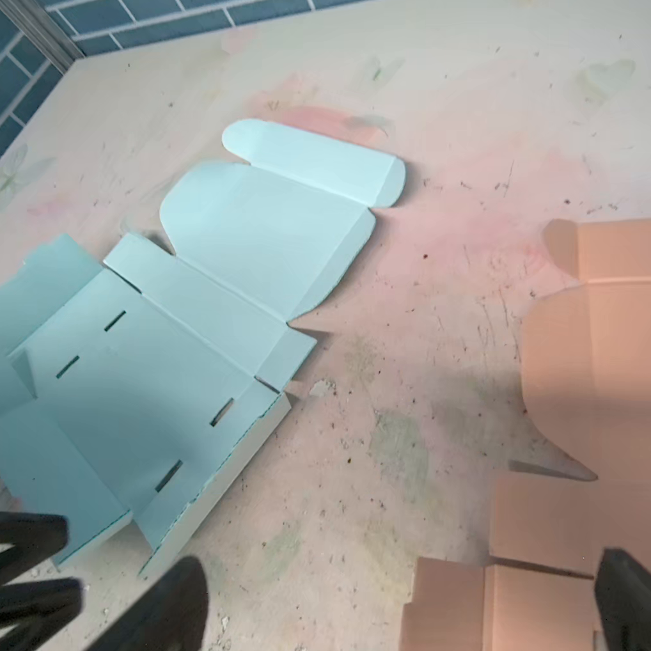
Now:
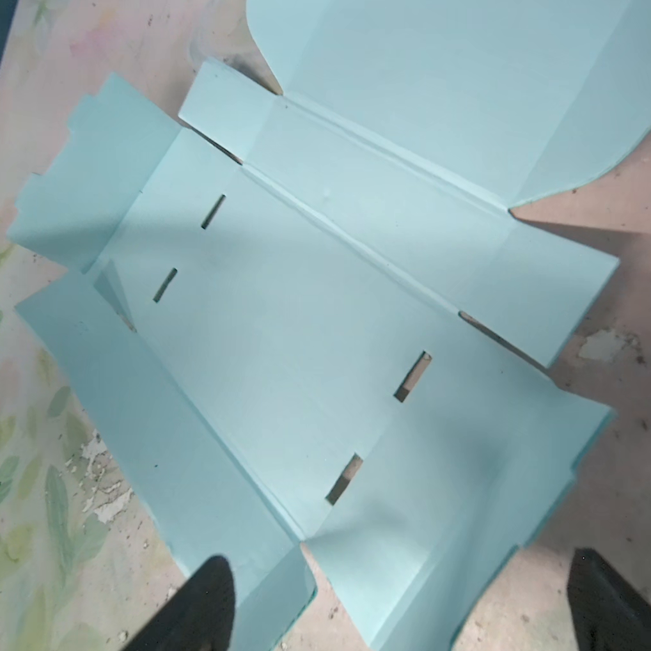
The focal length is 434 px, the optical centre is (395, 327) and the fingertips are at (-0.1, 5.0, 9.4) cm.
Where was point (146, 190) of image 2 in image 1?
[68, 305]
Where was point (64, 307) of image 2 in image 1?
out of view
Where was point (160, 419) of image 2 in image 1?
[42, 452]
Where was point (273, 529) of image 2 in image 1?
[112, 510]
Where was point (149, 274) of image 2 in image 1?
[56, 359]
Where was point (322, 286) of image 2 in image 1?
[177, 364]
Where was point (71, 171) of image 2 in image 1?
[16, 288]
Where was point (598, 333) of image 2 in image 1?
[318, 382]
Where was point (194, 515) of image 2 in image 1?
[55, 500]
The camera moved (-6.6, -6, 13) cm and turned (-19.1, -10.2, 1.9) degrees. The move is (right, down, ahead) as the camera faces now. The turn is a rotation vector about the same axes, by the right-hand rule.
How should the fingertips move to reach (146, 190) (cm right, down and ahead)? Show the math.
Same point in image 1: (68, 305)
Lens distortion: small, but non-square pixels can throw off triangulation
Depth ≈ 26.2 cm
Right of the camera ≈ -15.1 cm
Down from the camera ≈ -7.8 cm
From the fingertips = (right, down, depth) - fingertips = (-15.1, -7.8, 26.2) - (-0.1, 5.0, 9.4) = (-15.0, -12.8, 16.8) cm
Between the fingers? no
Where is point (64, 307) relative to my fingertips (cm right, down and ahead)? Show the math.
Same point in image 1: out of view, so can't triangulate
Depth ≈ 22.8 cm
Right of the camera = (x - centre x) × depth / focal length = (64 - 395) × 22.8 / 434 = -17.4 cm
Down from the camera = (y - centre y) × depth / focal length = (307 - 327) × 22.8 / 434 = -1.1 cm
From the fingertips = (right, down, depth) - fingertips = (-17.4, -1.1, 22.8) - (-0.1, 5.0, 9.4) = (-17.3, -6.1, 13.4) cm
Between the fingers? no
